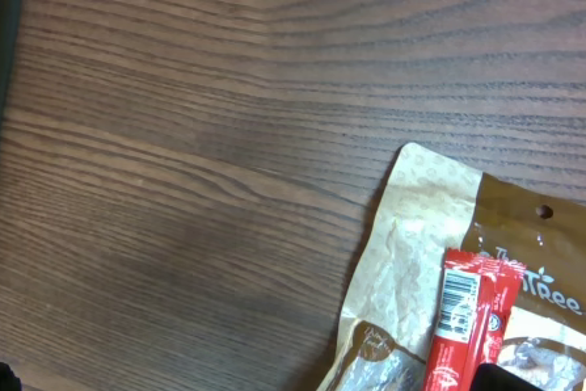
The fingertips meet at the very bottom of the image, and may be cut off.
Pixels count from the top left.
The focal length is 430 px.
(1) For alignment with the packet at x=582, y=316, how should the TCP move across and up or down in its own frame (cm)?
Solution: Right by 16.9 cm / down by 5.2 cm
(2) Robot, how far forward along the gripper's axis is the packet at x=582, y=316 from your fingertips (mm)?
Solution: 97 mm
